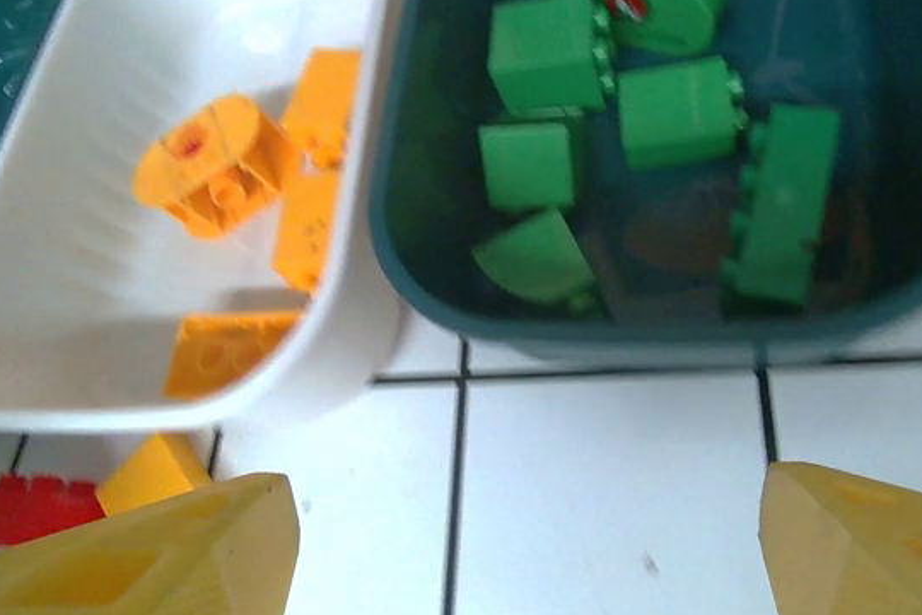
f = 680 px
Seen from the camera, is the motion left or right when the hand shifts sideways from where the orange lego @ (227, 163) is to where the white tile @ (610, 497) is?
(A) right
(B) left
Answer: A
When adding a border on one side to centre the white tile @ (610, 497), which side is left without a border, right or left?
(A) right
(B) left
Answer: B
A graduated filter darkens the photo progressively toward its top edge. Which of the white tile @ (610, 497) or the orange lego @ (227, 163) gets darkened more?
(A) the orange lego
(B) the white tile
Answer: A
